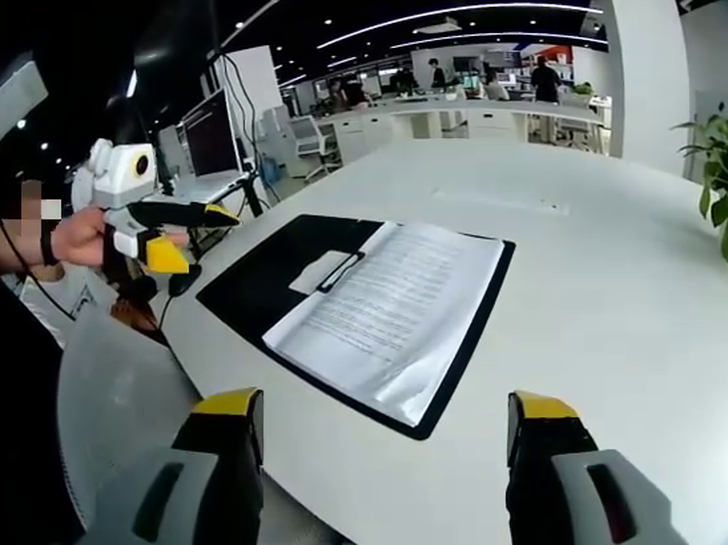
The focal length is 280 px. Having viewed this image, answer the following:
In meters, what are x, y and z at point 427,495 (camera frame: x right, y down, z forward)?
(0.045, 0.170, 0.160)

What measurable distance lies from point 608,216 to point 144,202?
0.737 meters

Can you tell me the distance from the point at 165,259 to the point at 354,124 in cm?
292.9

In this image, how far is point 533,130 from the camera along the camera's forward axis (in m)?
3.297

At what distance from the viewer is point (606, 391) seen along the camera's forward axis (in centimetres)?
17.0

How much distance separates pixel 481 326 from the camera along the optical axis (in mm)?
279

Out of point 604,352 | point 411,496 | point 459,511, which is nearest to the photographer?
point 459,511

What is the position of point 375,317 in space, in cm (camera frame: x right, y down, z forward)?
(1.3, 5.1, 31.6)

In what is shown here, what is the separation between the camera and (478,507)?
0.140 m

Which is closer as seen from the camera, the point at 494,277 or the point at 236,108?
the point at 494,277

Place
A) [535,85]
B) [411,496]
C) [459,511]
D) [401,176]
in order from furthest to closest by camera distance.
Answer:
[535,85] → [401,176] → [411,496] → [459,511]

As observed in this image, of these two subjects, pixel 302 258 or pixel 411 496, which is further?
pixel 302 258

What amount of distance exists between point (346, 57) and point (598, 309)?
241.88 inches

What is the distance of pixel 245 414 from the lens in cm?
7.3

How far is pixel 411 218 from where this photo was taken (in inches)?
20.33

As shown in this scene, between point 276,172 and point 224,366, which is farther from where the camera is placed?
point 276,172

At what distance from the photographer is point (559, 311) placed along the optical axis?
26.3cm

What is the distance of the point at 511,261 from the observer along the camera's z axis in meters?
0.352

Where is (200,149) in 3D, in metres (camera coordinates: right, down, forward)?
(-0.506, -0.374, 0.696)

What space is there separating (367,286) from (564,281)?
0.262 meters

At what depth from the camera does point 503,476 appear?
153mm

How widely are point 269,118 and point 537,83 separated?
399.5 cm

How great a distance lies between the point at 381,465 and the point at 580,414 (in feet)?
0.589
